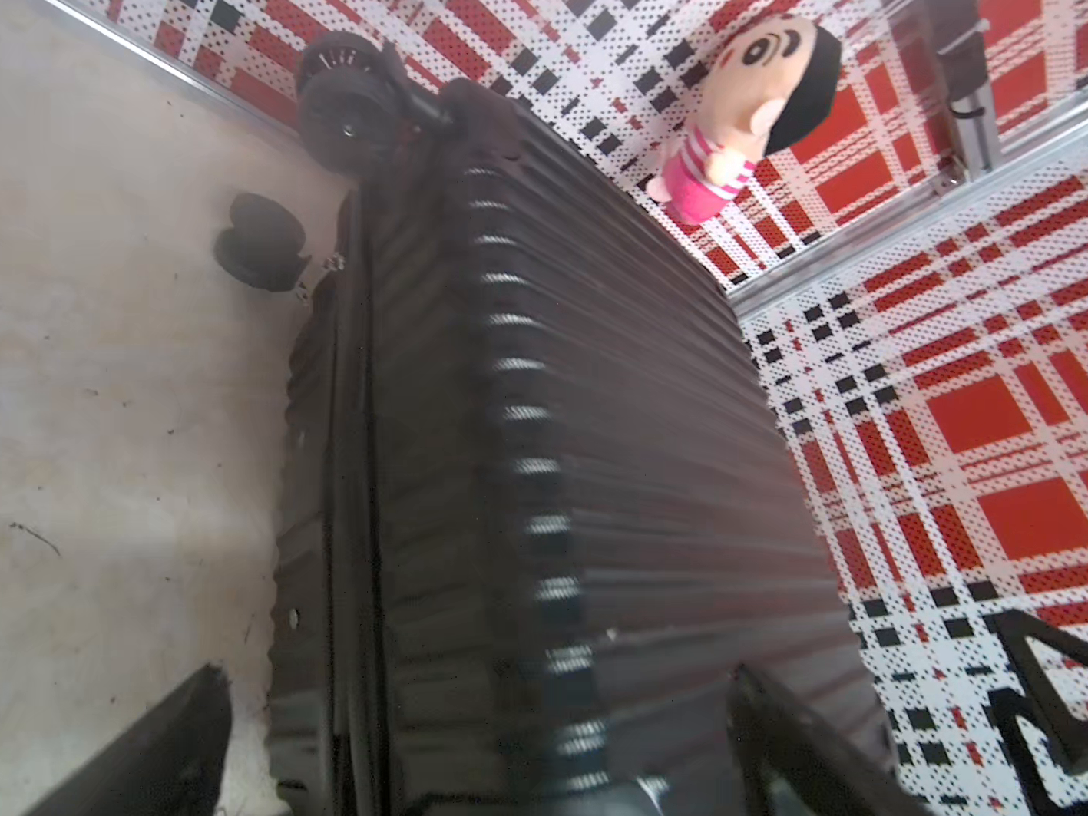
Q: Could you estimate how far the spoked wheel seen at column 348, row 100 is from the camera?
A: 25.7 cm
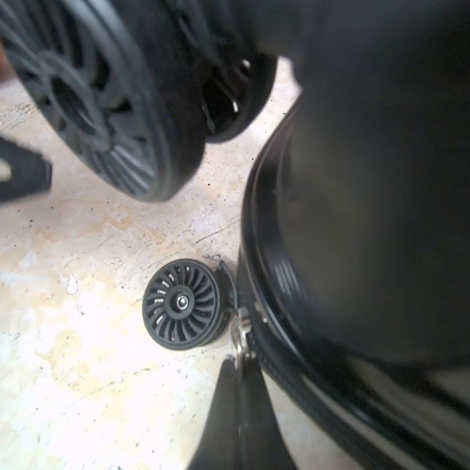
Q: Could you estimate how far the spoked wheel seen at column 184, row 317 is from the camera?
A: 16.1 cm
